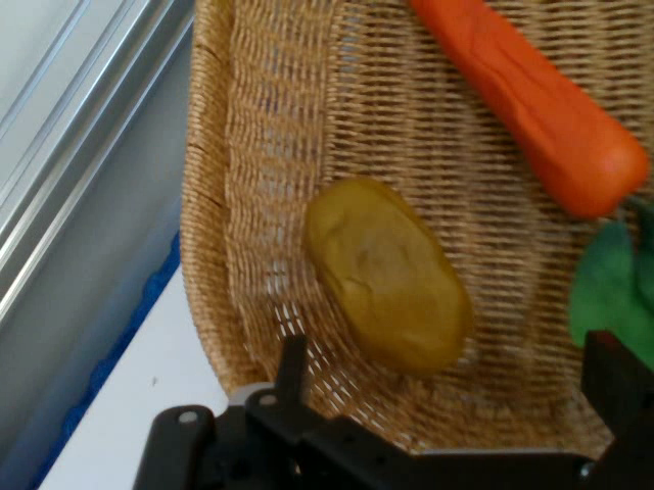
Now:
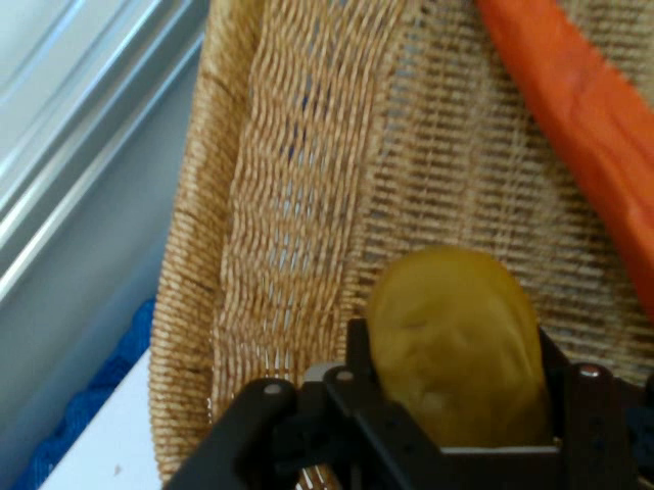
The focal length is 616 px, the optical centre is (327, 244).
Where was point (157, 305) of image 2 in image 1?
[182, 215]
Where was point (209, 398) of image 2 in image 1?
[228, 285]
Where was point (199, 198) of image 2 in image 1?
[204, 135]
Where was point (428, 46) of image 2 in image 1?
[365, 16]
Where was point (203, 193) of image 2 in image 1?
[207, 131]
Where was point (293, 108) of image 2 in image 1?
[266, 71]
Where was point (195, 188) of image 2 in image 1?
[200, 127]
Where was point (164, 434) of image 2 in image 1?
[198, 305]
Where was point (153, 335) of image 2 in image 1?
[182, 237]
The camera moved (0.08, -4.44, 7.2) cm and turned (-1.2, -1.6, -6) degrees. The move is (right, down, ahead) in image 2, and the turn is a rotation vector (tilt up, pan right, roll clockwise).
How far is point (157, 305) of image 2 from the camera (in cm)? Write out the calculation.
Match in image 1: (182, 215)
Lens distortion: small
With the camera's turn undone = (182, 215) rotated by (1.2, 1.6, 6) degrees = (204, 188)
Parallax in y = 188 - 305 = -117 px
Pixels from centre = 188 - 244 = -56 px
Depth = (focal length * move down - pixels from centre * move ahead) / parallax = (616 * (-4.44) - (-56) * 7.2) / (-117) = (-2735.04 - (-403.2)) / (-117) = -2331.84 / (-117) = 19.9 cm
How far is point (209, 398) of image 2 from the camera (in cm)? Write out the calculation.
Match in image 1: (228, 285)
Lens distortion: small
With the camera's turn undone = (228, 285) rotated by (1.2, 1.6, 6) degrees = (243, 262)
Parallax in y = 262 - 398 = -136 px
Pixels from centre = 262 - 244 = 18 px
Depth = (focal length * move down - pixels from centre * move ahead) / parallax = (616 * (-4.44) - 18 * 7.2) / (-136) = (-2735.04 - 129.6) / (-136) = -2864.64 / (-136) = 21.1 cm
